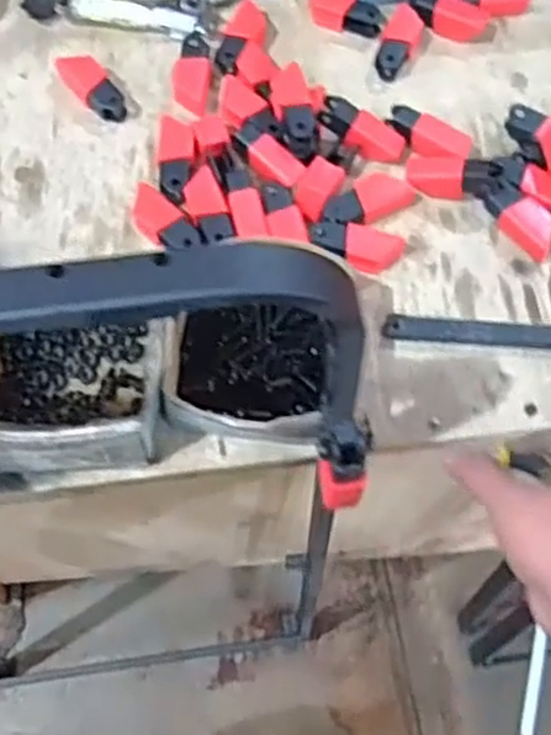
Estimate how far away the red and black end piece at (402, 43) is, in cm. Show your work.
Endpoints: (415, 10), (377, 74)
Physical size: about 7.7 cm
Size in pixels = sqrt((415 - 377)^2 + (74 - 10)^2) = 74 px
Focal length: about 840 px
Distance = focal length * physical size / size in pixels = 840 * 7.7 / 74 = 87.4 cm
